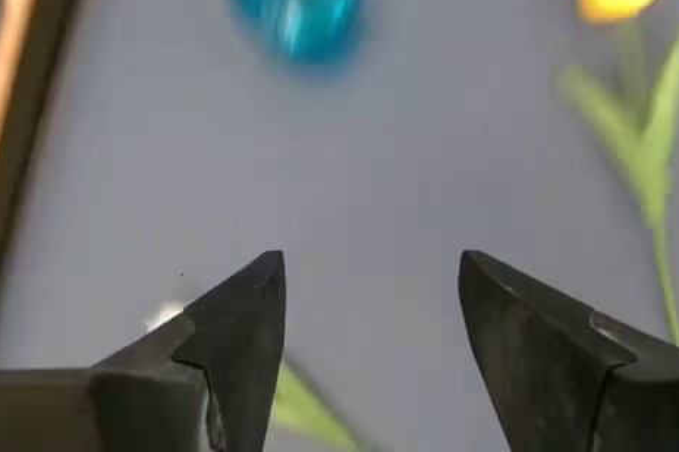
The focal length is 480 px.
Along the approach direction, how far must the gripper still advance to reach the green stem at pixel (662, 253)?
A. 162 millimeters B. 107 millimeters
A
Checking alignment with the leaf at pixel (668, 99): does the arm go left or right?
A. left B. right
B
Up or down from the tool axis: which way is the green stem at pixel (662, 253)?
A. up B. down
B
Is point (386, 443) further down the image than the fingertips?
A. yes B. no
A
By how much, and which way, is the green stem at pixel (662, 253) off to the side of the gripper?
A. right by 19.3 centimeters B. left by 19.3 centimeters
A
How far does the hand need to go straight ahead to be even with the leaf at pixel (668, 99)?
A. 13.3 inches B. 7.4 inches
B
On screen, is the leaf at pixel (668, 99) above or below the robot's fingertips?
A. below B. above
B
